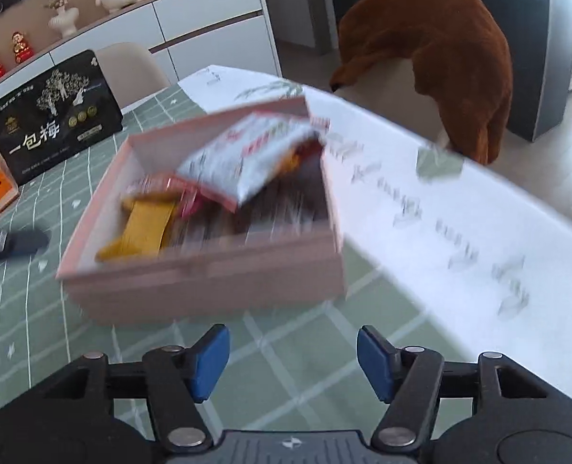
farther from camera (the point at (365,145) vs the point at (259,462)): the point at (365,145)
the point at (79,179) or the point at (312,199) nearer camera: the point at (312,199)
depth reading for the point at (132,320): 24.5 centimetres
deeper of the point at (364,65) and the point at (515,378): the point at (364,65)
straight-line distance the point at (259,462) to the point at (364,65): 102.2 centimetres
